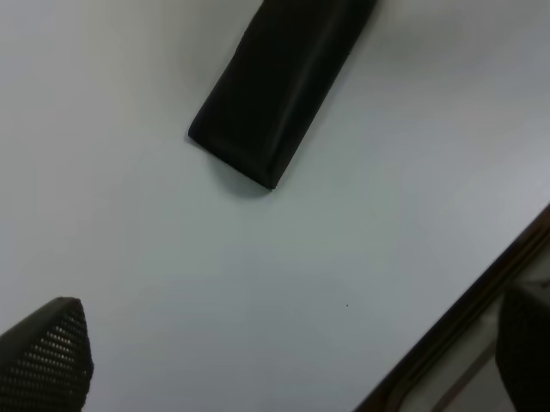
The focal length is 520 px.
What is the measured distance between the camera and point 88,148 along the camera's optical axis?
13.71 inches

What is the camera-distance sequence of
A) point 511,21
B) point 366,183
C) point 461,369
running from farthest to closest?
point 511,21 → point 366,183 → point 461,369

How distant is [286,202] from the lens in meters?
0.336

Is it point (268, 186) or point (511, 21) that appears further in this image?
point (511, 21)

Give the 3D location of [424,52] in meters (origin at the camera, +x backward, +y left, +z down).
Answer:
(-0.360, -0.100, -0.105)

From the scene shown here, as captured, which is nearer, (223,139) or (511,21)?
(223,139)

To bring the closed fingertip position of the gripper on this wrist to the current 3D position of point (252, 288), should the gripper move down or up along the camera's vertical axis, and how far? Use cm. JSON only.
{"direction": "down", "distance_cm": 2.3}

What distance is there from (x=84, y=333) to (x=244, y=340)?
0.206 meters

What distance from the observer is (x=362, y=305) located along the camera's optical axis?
12.60 inches

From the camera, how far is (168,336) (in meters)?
0.318

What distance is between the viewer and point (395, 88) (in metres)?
0.354

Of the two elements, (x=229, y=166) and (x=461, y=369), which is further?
(x=229, y=166)

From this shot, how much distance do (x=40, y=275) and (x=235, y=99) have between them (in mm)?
163

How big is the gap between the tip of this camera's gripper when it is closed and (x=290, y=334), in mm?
203

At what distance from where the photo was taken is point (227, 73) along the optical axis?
33.8cm

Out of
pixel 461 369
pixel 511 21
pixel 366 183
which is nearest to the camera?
pixel 461 369

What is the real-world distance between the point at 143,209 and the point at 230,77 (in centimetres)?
10.2

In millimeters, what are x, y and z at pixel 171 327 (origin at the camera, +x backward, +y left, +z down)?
(-319, 64, 73)

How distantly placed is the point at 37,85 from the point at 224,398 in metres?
0.242

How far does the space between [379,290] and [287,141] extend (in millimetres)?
108

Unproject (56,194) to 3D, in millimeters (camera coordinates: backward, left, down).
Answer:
(-341, 143, -8)

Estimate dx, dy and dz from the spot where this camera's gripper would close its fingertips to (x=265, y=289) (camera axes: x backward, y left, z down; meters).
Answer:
(-0.203, 0.011, 0.023)

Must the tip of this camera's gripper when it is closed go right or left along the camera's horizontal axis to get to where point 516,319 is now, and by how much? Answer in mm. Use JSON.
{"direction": "right", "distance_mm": 47}

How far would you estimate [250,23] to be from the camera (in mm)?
350

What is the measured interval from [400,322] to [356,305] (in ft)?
0.091

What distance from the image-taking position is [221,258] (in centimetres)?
32.9

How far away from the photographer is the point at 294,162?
343 mm
